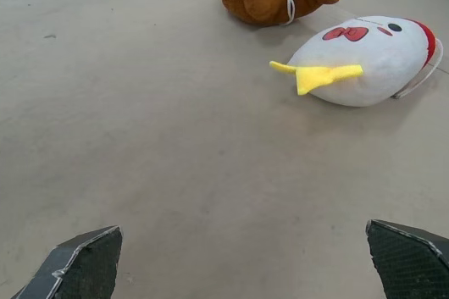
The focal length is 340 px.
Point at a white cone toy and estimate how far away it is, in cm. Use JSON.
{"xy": [363, 60], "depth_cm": 19.4}
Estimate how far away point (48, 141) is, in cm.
18.8
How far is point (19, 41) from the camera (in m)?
0.240
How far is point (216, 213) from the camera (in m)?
0.169
